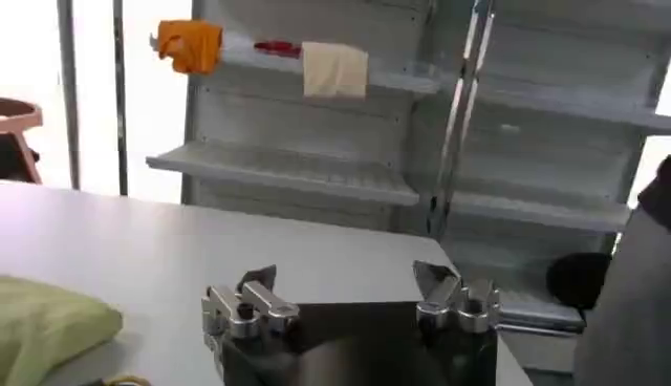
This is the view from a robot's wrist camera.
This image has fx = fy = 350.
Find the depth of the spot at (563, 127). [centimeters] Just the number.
134.9
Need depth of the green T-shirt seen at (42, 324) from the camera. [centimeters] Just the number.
25.2
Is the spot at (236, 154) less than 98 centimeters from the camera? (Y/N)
N
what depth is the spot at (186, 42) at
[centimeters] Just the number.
102.3
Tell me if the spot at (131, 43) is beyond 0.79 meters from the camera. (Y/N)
Y
